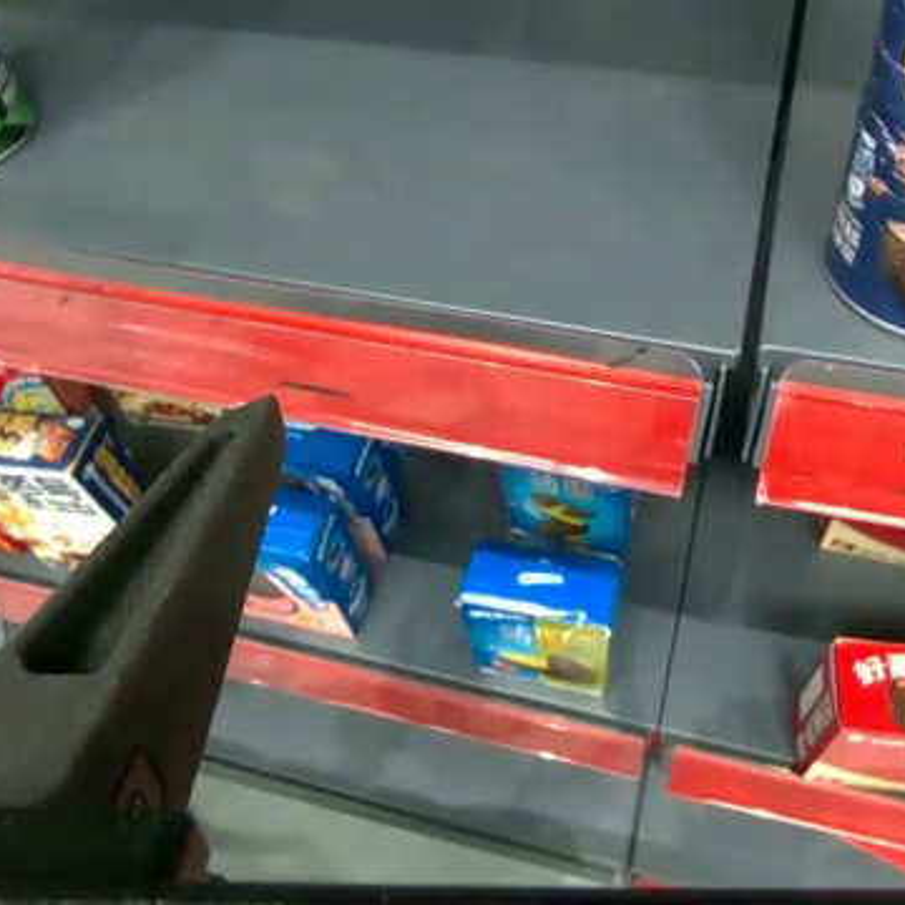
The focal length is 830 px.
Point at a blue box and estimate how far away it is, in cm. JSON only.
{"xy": [536, 602], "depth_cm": 51.0}
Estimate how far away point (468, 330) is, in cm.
27.1
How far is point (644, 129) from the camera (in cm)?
31.7
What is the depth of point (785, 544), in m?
0.661
